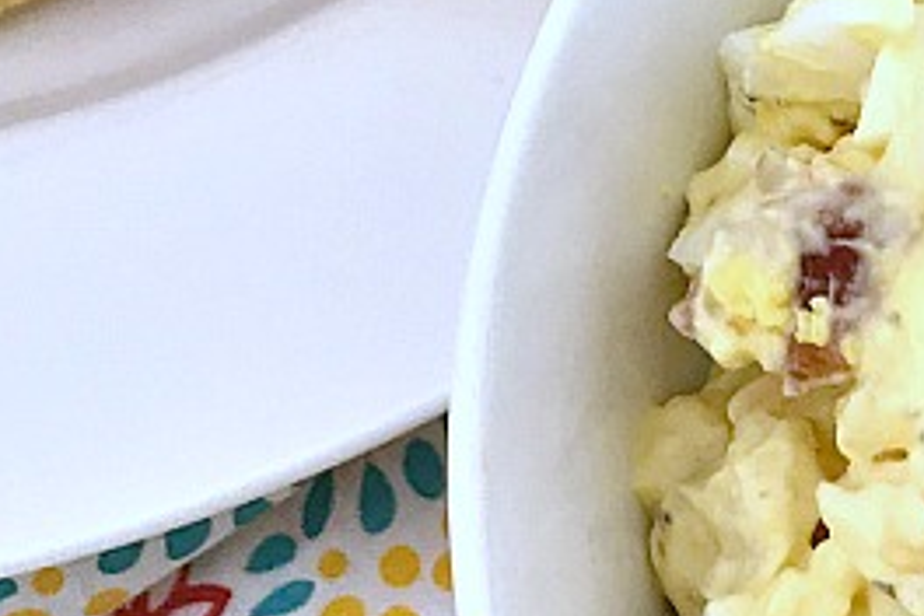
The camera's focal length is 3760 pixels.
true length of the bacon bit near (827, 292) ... 1.5 cm.
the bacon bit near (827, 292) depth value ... 30.4 cm.
